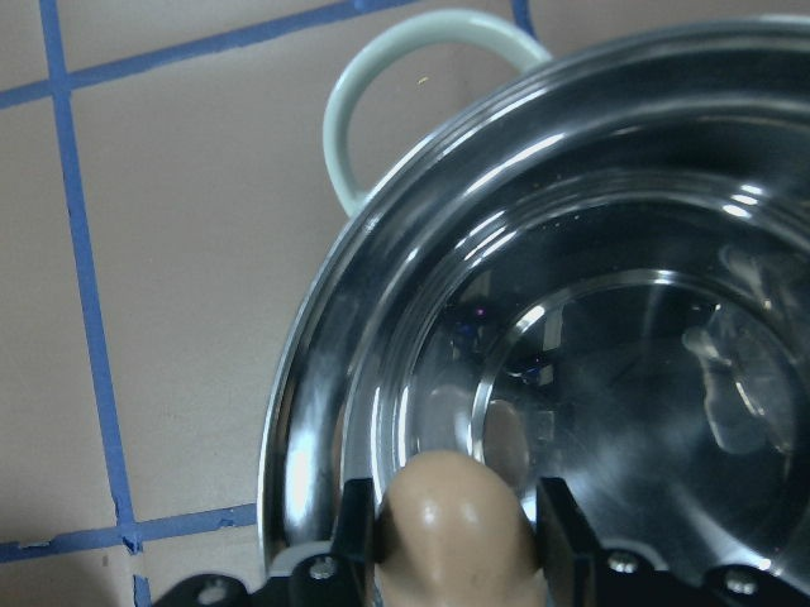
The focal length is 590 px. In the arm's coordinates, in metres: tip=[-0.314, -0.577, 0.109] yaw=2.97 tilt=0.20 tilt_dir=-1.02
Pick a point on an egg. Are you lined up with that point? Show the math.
Egg: at (453, 530)
Spot straight below the gripper: (459, 484)
Gap right in the image: about -0.001 m
Gap up in the image: about -0.011 m
Image right, in the arm's axes = (cos(yaw), sin(yaw)) = (cos(2.97), sin(2.97)) = (-0.985, 0.171)
Image up, in the arm's axes = (-sin(yaw), cos(yaw)) = (-0.171, -0.985)
Move = gap right * image right + gap up * image up = -0.001 * (-0.985, 0.171) + (-0.011) * (-0.171, -0.985) = (0.003, 0.011) m
Target = tip + move = (-0.314, -0.577) + (0.003, 0.011) = (-0.311, -0.566) m
Length of the move = sqrt(0.003^2 + 0.011^2) = 0.011 m
Lined up (within 0.02 m)? 0.011 < 0.02, so yes
